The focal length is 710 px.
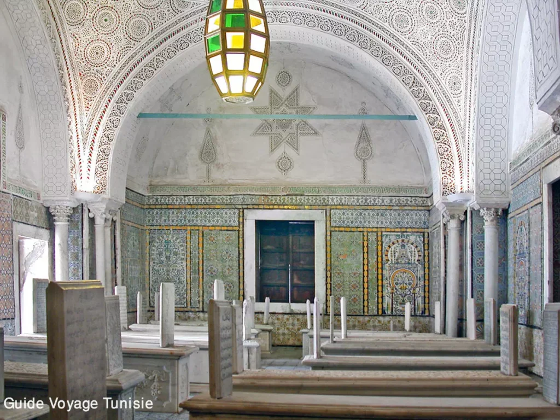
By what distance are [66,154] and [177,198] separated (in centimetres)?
278

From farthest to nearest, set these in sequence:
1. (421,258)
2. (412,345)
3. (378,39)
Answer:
1. (421,258)
2. (378,39)
3. (412,345)

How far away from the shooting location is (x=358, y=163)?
1147 centimetres

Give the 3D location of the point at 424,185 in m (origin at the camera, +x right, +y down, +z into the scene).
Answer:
(2.29, -0.39, 11.33)

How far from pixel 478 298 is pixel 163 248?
5149 millimetres

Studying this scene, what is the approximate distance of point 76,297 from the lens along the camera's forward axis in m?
3.62

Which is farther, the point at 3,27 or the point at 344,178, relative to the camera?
the point at 344,178

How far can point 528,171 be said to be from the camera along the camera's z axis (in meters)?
7.49

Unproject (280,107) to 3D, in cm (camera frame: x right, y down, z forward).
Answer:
(0, -165, 1150)

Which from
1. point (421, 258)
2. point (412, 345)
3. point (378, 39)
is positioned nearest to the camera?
point (412, 345)

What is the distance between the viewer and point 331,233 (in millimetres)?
11391

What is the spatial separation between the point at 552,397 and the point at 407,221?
760 cm

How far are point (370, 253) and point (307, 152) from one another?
6.27ft

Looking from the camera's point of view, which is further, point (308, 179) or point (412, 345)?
point (308, 179)

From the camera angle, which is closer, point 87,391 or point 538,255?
point 87,391

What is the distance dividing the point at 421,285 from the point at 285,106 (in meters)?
3.57

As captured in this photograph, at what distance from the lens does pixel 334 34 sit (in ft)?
29.9

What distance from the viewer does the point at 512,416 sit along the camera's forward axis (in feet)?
12.0

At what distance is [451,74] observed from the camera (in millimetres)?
8672

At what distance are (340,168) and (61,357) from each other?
27.5 ft

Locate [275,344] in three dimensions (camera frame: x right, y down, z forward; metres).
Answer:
(-0.07, 2.14, 11.34)

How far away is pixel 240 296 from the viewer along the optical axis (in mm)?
11367

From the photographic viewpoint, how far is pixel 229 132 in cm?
1166
